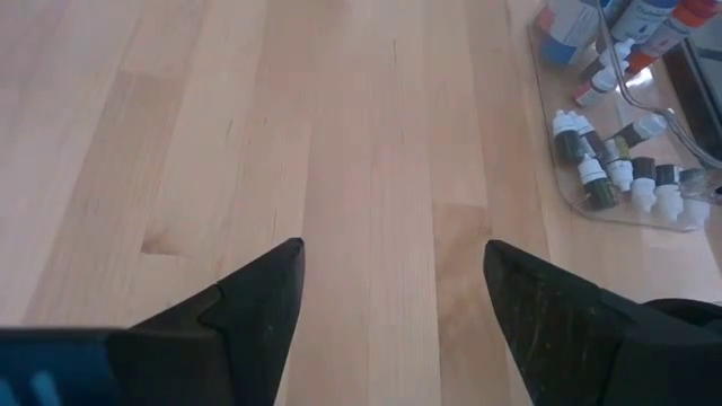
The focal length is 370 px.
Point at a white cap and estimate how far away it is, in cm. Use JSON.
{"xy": [643, 185], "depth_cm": 29.6}
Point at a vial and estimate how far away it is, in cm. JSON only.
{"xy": [595, 181], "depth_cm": 28.4}
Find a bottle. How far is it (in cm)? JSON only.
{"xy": [695, 16], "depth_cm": 31.0}
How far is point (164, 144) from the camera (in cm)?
24.1
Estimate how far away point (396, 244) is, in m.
0.250
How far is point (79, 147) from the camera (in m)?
0.229
